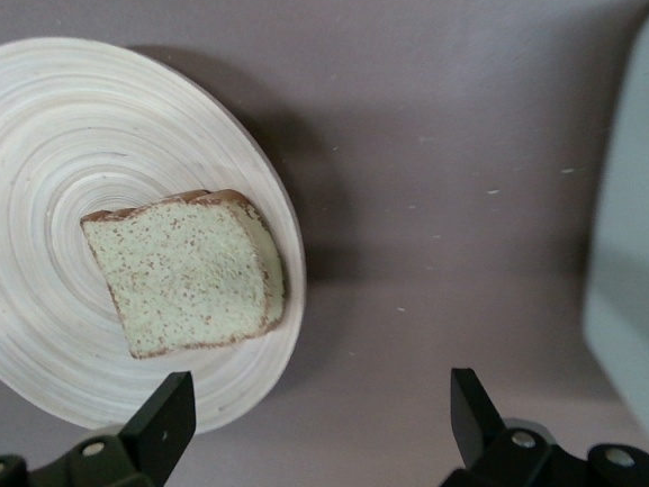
1. the move, not forward, that aims the claw at the plate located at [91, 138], in cm? Format: JSON Use signs: + is right and down.
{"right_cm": -17.1, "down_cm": -9.9}
2. the move, not forward, that aims the claw at the toast, in cm? Format: JSON Positive means right and down.
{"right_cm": -10.5, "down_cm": -0.4}
3. From the tips of the fingers, how far forward along the approach axis is the plate, in cm? Format: JSON
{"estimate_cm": 15.6}
4. how far forward must the claw go to be level with the toast
Report lengths in cm. Format: JSON
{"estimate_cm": 14.7}
